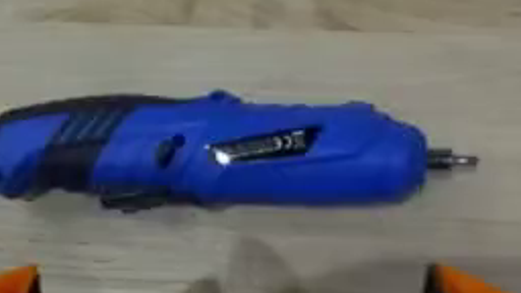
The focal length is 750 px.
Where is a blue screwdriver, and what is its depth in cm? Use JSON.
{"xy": [208, 153], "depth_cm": 33.1}
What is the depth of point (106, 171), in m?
0.343
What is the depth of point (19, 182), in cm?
35.0
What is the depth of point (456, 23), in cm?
36.8
